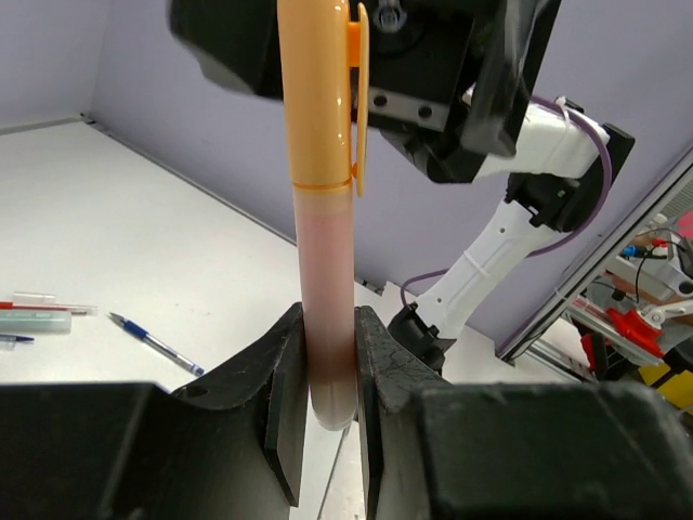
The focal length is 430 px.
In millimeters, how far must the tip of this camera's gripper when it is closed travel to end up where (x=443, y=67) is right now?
124

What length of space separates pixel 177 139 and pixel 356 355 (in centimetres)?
91.5

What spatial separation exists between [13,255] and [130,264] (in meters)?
0.134

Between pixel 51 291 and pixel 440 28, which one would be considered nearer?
pixel 440 28

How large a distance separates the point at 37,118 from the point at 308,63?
93.6cm

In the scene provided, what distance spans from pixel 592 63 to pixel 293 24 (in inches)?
29.91

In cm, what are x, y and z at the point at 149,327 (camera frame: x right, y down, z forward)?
(-25.4, 7.8, 53.6)

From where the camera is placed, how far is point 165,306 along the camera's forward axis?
22.70 inches

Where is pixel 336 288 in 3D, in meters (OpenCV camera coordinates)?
(-0.003, 0.006, 0.110)

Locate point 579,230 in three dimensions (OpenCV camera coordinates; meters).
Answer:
(0.266, -0.042, 0.487)

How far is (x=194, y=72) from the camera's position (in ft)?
2.677

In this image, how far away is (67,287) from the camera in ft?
1.709

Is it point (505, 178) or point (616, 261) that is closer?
point (505, 178)

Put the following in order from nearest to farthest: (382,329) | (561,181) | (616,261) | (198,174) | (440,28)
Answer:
(382,329), (440,28), (561,181), (616,261), (198,174)

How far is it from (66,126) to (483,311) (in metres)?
0.907

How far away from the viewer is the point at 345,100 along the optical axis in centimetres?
9.0

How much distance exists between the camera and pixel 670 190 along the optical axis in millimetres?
696

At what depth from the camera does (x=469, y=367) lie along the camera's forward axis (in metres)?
0.813

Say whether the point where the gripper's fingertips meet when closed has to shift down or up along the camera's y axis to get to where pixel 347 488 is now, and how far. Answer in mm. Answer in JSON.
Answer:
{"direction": "down", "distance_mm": 19}

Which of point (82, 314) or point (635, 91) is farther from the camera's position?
point (635, 91)

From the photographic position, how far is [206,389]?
7.6 centimetres

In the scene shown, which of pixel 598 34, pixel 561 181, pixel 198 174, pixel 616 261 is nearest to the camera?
pixel 561 181

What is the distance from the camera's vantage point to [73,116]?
2.826ft

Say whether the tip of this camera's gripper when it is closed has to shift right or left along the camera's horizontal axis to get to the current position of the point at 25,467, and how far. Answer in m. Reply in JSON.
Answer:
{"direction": "left", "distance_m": 0.018}

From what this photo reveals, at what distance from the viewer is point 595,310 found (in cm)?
139.7

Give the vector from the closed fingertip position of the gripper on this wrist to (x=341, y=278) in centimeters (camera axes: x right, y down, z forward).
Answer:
(0.4, -1.3, -4.0)

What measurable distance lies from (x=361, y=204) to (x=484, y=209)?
240 millimetres
